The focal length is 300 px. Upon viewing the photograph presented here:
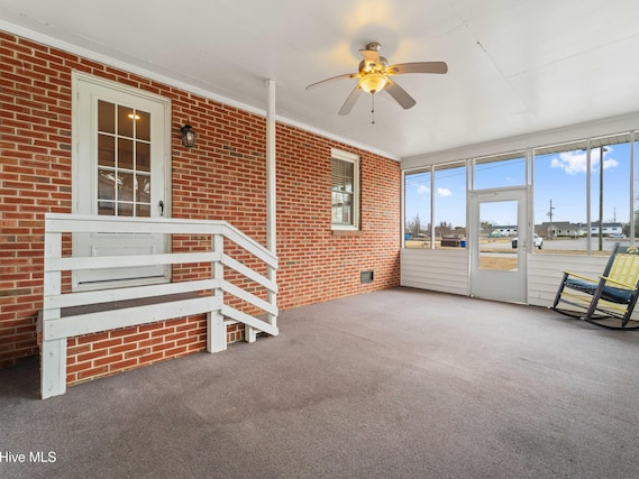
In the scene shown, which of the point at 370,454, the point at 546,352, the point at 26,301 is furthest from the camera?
the point at 546,352

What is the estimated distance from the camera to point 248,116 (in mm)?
4067

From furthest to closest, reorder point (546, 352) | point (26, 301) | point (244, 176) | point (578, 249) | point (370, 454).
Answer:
1. point (578, 249)
2. point (244, 176)
3. point (546, 352)
4. point (26, 301)
5. point (370, 454)

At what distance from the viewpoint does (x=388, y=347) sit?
3097mm

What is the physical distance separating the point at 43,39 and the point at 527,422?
4.69m

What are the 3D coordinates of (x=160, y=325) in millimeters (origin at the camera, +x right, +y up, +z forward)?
(-1397, -757, 2635)

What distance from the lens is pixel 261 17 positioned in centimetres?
239

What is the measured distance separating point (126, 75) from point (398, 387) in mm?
3855

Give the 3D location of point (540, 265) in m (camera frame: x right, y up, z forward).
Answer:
(3.59, -0.42, 5.03)

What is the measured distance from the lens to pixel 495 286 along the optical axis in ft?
18.1

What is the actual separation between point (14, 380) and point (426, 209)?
648 cm

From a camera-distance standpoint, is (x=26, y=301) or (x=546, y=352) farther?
(x=546, y=352)

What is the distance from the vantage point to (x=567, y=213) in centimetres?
490

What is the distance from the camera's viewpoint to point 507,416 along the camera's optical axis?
193 cm

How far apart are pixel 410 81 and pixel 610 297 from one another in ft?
12.1

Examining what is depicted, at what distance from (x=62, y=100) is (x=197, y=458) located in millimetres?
3138

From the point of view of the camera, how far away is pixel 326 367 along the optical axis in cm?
261

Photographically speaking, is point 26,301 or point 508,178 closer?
point 26,301

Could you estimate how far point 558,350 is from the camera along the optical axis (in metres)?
3.08

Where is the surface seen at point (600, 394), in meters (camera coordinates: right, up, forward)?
(2.01, -1.11, 2.22)

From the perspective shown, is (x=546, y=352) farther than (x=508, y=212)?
No

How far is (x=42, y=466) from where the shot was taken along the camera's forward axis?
146 cm

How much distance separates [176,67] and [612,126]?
19.2ft
